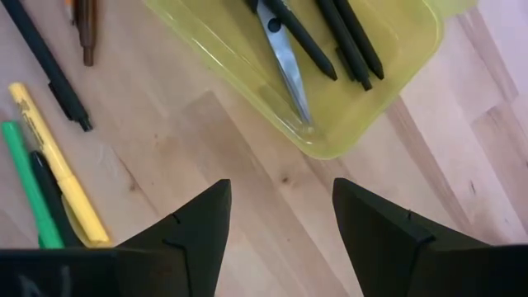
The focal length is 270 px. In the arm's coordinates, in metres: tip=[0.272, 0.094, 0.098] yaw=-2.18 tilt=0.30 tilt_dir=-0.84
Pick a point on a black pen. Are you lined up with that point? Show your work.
Black pen: at (48, 186)
Spot straight below the gripper: (267, 161)
Gap right in the image ≈ -0.164 m
Gap up in the image ≈ -0.017 m
Image right, in the arm's axes = (cos(yaw), sin(yaw)) = (cos(-2.18), sin(-2.18)) = (-0.572, -0.820)
Image up, in the arm's axes = (-sin(yaw), cos(yaw)) = (0.820, -0.572)
Move = gap right × image right + gap up × image up = -0.164 × (-0.572, -0.820) + (-0.017) × (0.820, -0.572) = (0.080, 0.144) m
Goal = tip + move = (0.272, 0.094) + (0.080, 0.144) = (0.352, 0.238) m
Length of the move = √(0.080² + 0.144²) = 0.165 m
Lined up (within 0.02 m)? 0.165 ≥ 0.02, so no
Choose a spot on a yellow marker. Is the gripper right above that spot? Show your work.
Yellow marker: at (67, 180)
Spot straight below the gripper: (267, 161)
Gap right in the image ≈ -0.151 m
Gap up in the image ≈ -0.013 m
Image right, in the arm's axes = (cos(yaw), sin(yaw)) = (cos(-2.18), sin(-2.18)) = (-0.572, -0.820)
Image up, in the arm's axes = (-sin(yaw), cos(yaw)) = (0.820, -0.572)
Move = gap right × image right + gap up × image up = -0.151 × (-0.572, -0.820) + (-0.013) × (0.820, -0.572) = (0.076, 0.131) m
Goal = tip + move = (0.272, 0.094) + (0.076, 0.131) = (0.348, 0.225) m
Length of the move = √(0.076² + 0.131²) = 0.151 m
Lined up (within 0.02 m)? 0.151 ≥ 0.02, so no
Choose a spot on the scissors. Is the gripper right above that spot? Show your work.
Scissors: at (274, 12)
Spot straight below the gripper: (267, 161)
Gap right in the image ≈ 0.004 m
Gap up in the image ≈ 0.114 m
Image right, in the arm's axes = (cos(yaw), sin(yaw)) = (cos(-2.18), sin(-2.18)) = (-0.572, -0.820)
Image up, in the arm's axes = (-sin(yaw), cos(yaw)) = (0.820, -0.572)
Move = gap right × image right + gap up × image up = 0.004 × (-0.572, -0.820) + 0.114 × (0.820, -0.572) = (0.091, -0.068) m
Goal = tip + move = (0.272, 0.094) + (0.091, -0.068) = (0.363, 0.026) m
Length of the move = √(0.091² + (-0.068)²) = 0.114 m
Lined up (within 0.02 m)? 0.114 ≥ 0.02, so no
